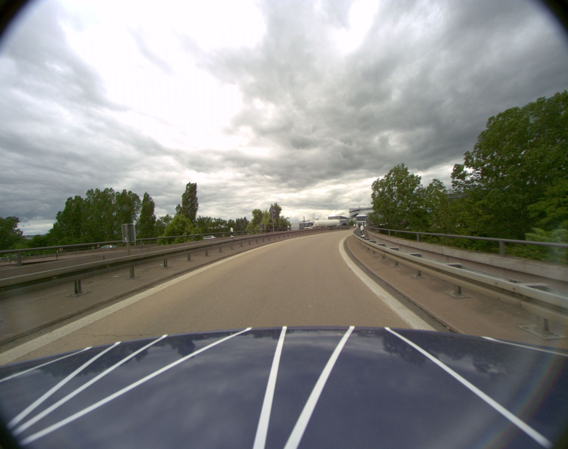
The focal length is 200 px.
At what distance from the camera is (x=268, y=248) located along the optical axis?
13.8 meters

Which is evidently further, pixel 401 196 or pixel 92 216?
pixel 92 216

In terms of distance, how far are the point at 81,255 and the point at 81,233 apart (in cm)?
4270

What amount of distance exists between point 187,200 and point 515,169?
6219cm

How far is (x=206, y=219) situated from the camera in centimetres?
5385

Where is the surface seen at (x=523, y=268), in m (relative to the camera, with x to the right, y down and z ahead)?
(20.29, 3.57, 16.96)

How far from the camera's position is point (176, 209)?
171 ft

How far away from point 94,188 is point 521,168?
10577cm

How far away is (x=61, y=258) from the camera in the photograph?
1423 inches

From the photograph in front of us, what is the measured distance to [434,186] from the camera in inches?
1476

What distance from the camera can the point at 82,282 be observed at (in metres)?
4.06

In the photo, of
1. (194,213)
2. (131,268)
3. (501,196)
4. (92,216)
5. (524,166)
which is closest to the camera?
(131,268)

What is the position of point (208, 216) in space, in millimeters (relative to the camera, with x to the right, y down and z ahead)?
(-21641, -2831, 56242)

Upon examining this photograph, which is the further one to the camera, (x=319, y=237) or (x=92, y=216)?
(x=92, y=216)

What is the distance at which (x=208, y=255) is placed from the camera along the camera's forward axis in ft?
34.8

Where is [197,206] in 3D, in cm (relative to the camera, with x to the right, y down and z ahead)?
(-2349, -545, 5359)

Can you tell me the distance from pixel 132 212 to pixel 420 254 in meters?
70.1

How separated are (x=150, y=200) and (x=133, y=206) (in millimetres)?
4557

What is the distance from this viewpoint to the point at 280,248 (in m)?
13.8

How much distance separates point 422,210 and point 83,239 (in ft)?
285

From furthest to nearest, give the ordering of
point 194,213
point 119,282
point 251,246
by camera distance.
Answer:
point 194,213 > point 251,246 > point 119,282

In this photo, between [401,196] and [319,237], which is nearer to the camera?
[319,237]

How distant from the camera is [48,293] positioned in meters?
3.50
